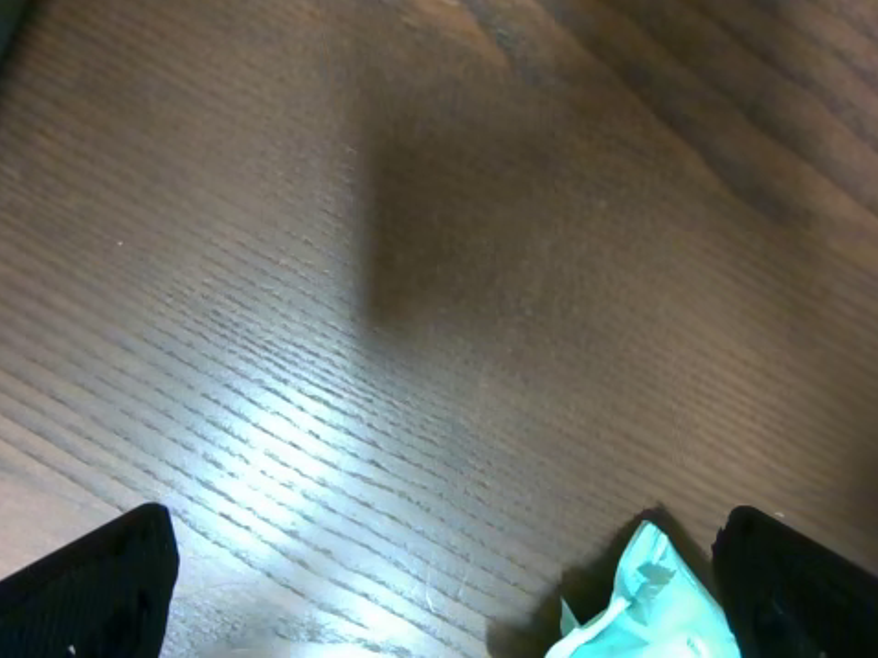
How far should you strafe to line up with the pale green plastic packet, in cm? A rough figure will do. Answer in a sentence.
To line the gripper up with the pale green plastic packet, it needs to move 7 centimeters right.
wrist view, how much up or down to line the jaws with the pale green plastic packet, in cm? A rough figure will do. Answer in a sentence.
In tool coordinates, the vertical delta from the gripper's pointing axis to the pale green plastic packet is 9 centimeters down.
Robot, how far forward along the gripper's axis is the pale green plastic packet from your fingertips, in cm? A rough figure will do. Answer in a sentence.
Projected onto the approach axis, the distance from the fingertips to the pale green plastic packet comes to 6 centimeters.
